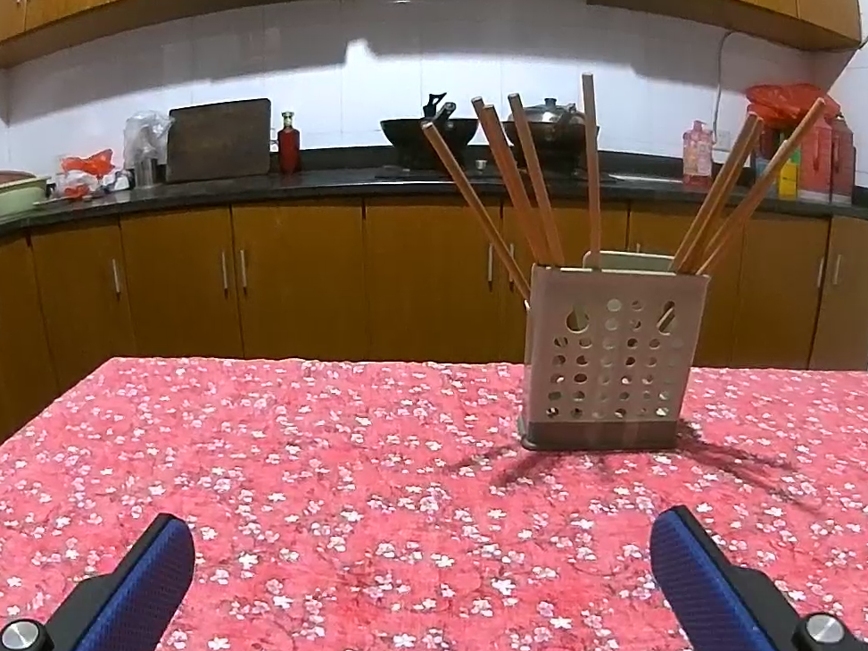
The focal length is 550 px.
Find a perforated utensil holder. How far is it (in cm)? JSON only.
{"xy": [610, 343], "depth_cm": 38.5}
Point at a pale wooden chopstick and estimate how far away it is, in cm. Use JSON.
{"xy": [486, 112], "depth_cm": 29.6}
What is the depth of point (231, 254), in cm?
149.8
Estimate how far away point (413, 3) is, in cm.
174.9
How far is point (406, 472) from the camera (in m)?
0.39
